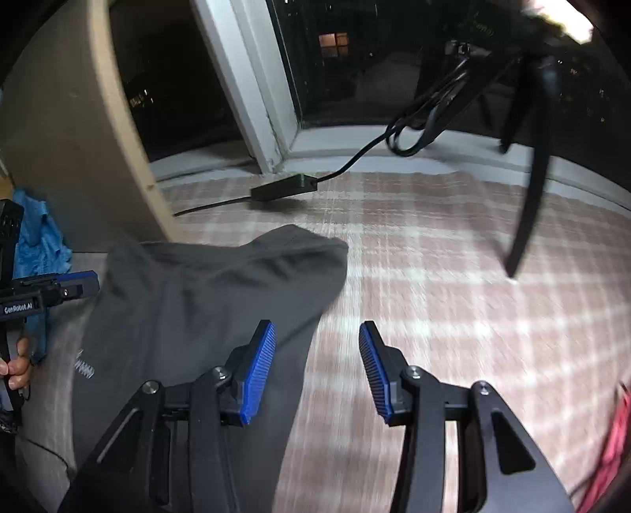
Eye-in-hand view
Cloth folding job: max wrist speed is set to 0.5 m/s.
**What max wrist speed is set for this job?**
The max wrist speed is 0.5 m/s.

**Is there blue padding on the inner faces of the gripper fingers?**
Yes, on both

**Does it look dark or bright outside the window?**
Dark outside

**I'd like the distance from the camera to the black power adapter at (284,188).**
211 millimeters

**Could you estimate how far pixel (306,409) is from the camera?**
127 millimeters

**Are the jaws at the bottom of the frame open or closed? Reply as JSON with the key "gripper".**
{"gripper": "open"}

